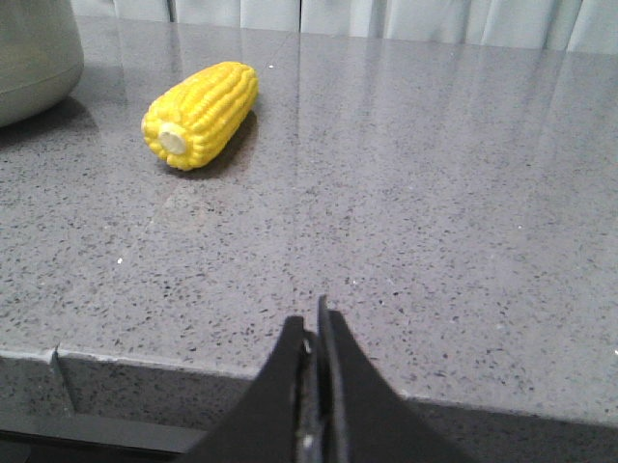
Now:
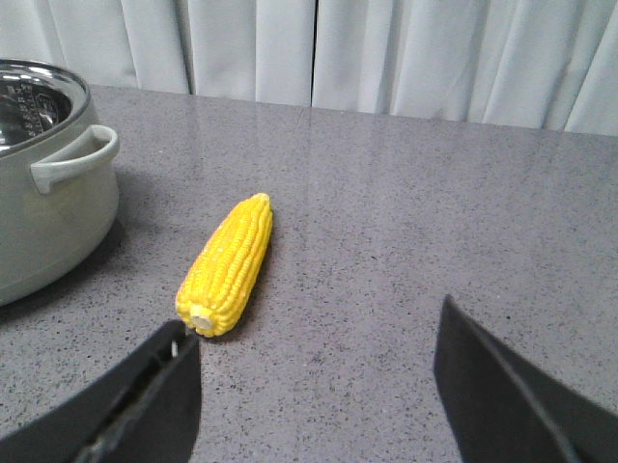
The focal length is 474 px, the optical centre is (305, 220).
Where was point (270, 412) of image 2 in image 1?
[256, 229]
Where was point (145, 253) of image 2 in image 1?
[112, 117]
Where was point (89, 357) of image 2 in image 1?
[37, 187]
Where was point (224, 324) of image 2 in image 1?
[200, 148]
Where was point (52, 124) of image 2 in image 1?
out of view
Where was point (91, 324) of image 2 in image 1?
[43, 164]
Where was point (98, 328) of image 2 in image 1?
[52, 167]
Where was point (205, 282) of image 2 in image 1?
[176, 98]
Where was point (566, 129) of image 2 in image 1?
[568, 49]
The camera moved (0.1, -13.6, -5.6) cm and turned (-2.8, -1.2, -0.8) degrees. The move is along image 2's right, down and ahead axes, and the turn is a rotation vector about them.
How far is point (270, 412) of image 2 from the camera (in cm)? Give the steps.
Same point in image 1: (256, 229)
Lens distortion: small
Without the rotation = (256, 229) rotated by (2.8, 1.2, 0.8) degrees = (266, 205)
Parallax in y = 205 - 412 = -207 px
Pixels from centre = 205 - 220 = -15 px
Depth = (focal length * move down - pixels from centre * move ahead) / parallax = (474 * (-13.6) - (-15) * (-5.6)) / (-207) = (-6446.4 - 84) / (-207) = -6530.4 / (-207) = 31.5 cm
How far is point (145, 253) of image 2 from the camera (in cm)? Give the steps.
Same point in image 1: (112, 117)
Lens distortion: small
Without the rotation = (112, 117) rotated by (2.8, 1.2, 0.8) degrees = (123, 91)
Parallax in y = 91 - 253 = -162 px
Pixels from centre = 91 - 220 = -129 px
Depth = (focal length * move down - pixels from centre * move ahead) / parallax = (474 * (-13.6) - (-129) * (-5.6)) / (-162) = (-6446.4 - 722.4) / (-162) = -7168.8 / (-162) = 44.3 cm
